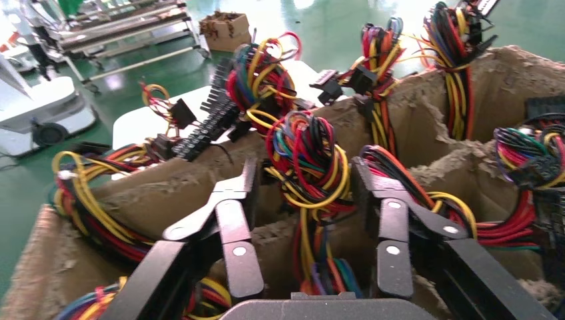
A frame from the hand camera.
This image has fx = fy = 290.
Prompt: Please compare the carton at (166, 193) and the point at (285, 15) and say which is nearer to the camera.
Response: The carton at (166, 193).

Prompt: What distance separates the point at (281, 229) from the camera?
Response: 0.6 feet.

Prompt: Say whether the point at (106, 184) is located less than 0.3 feet from the camera that shot this. True or false?
Response: False.

Prompt: Looking at this photo, what's the depth of the point at (135, 19)?
Response: 7.6 feet.

Prompt: What's the z-distance of the point at (35, 232) from the camera?
Response: 0.6 feet.

Prompt: Give me the range from the camera to the point at (227, 23).
Response: 7.9 feet.

Prompt: If you stretched a string from the point at (537, 16) straight to the carton at (166, 193), how long would it be?
Response: 10.5 feet.

